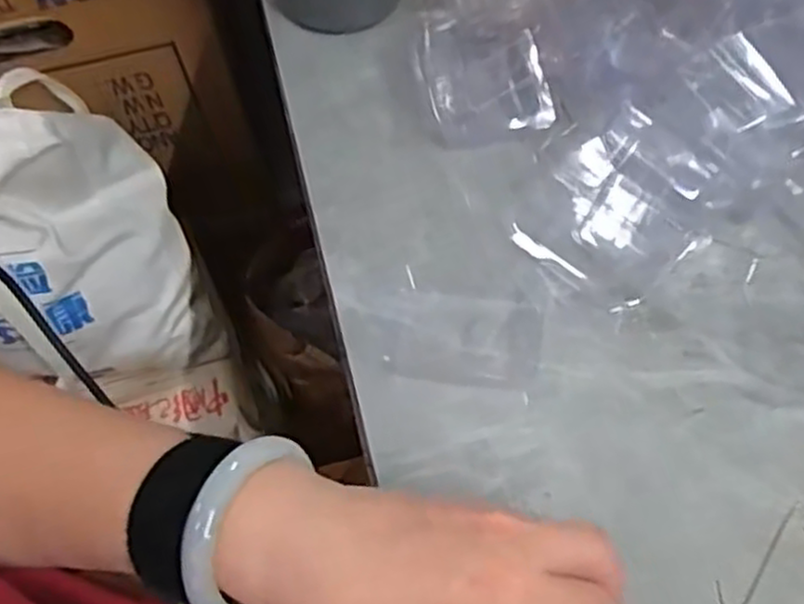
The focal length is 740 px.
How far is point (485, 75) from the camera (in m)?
0.436
